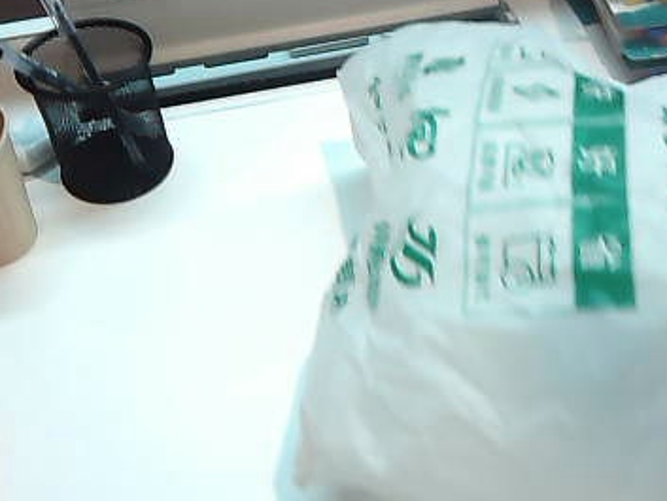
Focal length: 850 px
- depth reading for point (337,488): 44.8 cm
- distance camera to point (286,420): 47.6 cm
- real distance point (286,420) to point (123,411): 9.3 cm
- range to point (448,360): 34.4 cm
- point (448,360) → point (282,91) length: 38.7 cm
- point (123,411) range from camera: 48.6 cm
